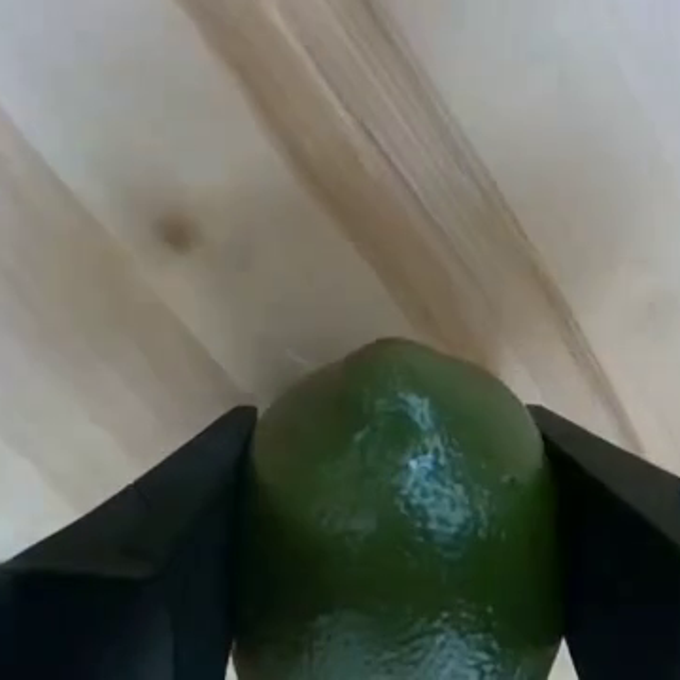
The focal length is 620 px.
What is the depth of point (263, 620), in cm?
8.0
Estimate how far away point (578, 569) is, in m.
0.083
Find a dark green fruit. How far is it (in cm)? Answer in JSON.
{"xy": [397, 584], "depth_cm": 7.4}
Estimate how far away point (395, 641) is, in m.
0.074
